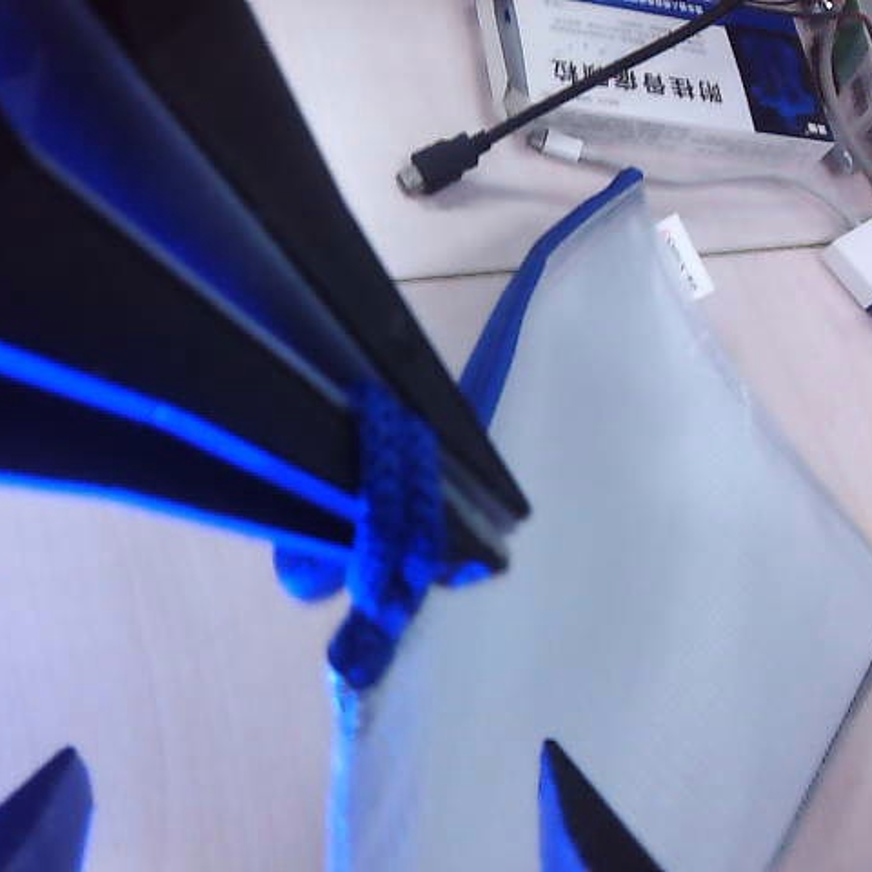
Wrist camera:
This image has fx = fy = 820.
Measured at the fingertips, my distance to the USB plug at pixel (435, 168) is 33.8 centimetres.
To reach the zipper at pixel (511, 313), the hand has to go right.
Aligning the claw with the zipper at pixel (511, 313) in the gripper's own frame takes 5.4 centimetres to the right and 6.9 centimetres down.
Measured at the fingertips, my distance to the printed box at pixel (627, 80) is 42.0 centimetres.
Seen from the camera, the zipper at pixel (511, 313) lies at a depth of 37.7 centimetres.
